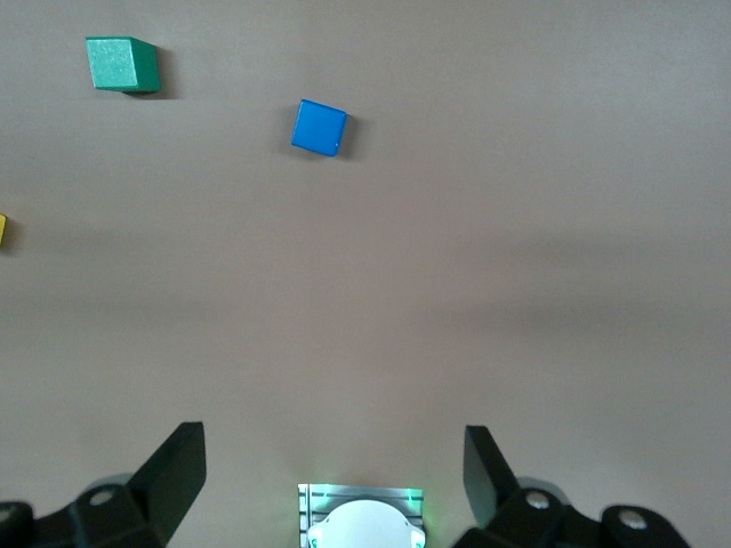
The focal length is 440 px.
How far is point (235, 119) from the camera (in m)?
0.521
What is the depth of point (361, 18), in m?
0.484
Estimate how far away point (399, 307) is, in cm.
59.0
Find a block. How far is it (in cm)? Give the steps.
Location: (122, 62)
Edges: (122, 37), (122, 90)
Span in pixels = 90 - 37 = 53 px
Physical span ≈ 5.2 cm
Distance from the camera = focal length · physical span / span in pixels = 440 · 5.2 / 53 = 43.2 cm
